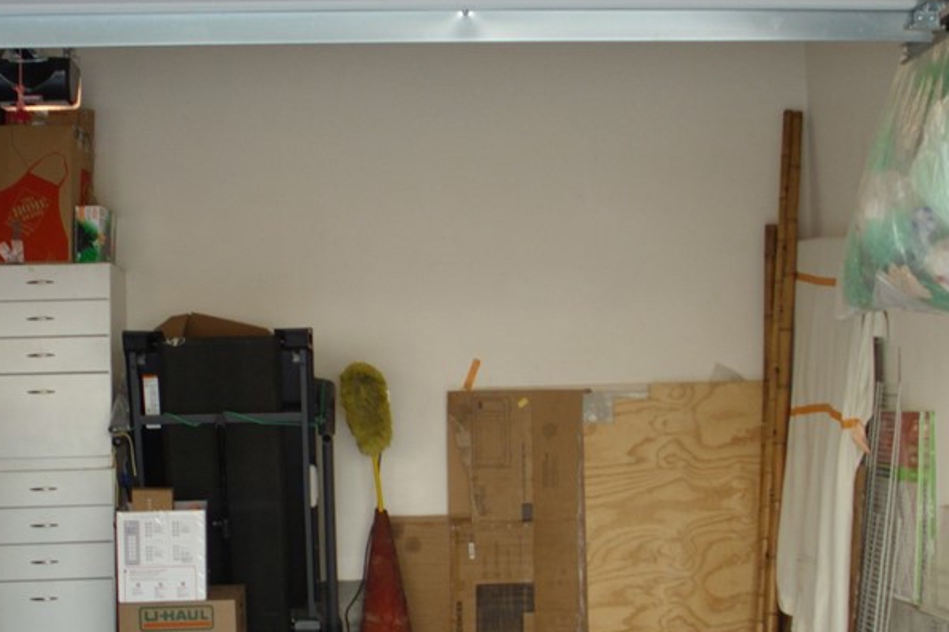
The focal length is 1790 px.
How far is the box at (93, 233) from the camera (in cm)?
784.8
